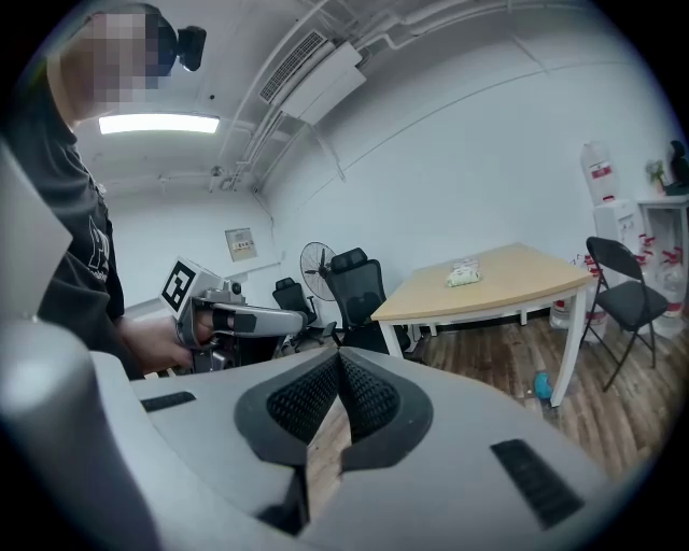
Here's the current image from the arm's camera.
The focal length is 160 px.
(1) Need depth of the surface at x=397, y=311 from the camera. Answer in m. No need to be exact.
Solution: 0.8 m.
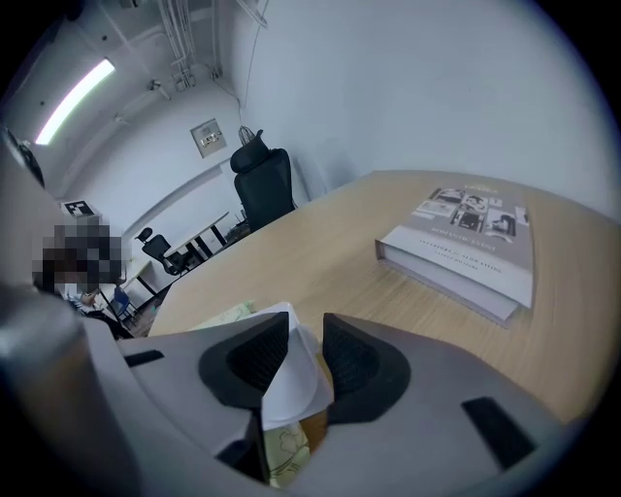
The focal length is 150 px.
(2) Need depth of the surface at x=216, y=152 from the camera. Answer in m. No need to be exact.
Solution: 2.0 m.
